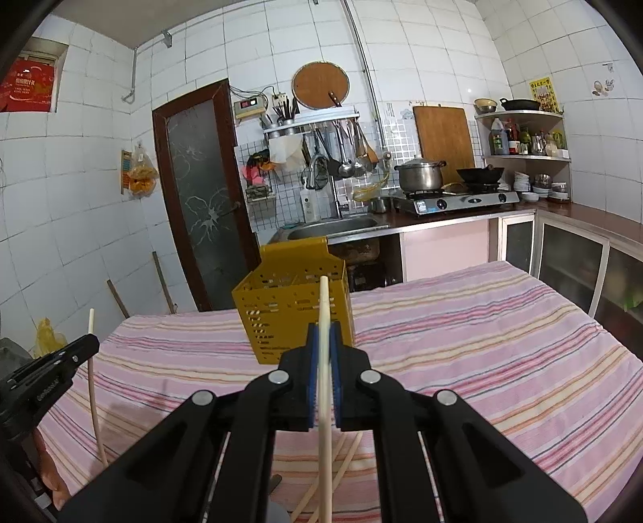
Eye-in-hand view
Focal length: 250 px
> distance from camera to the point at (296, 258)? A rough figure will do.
37 centimeters
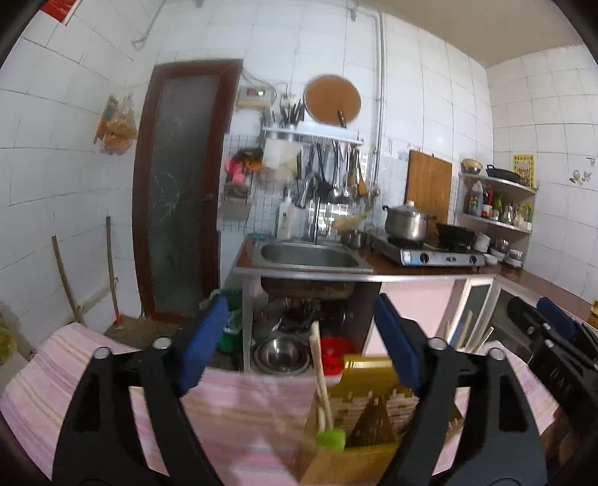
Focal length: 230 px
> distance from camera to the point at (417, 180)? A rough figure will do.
145 centimeters
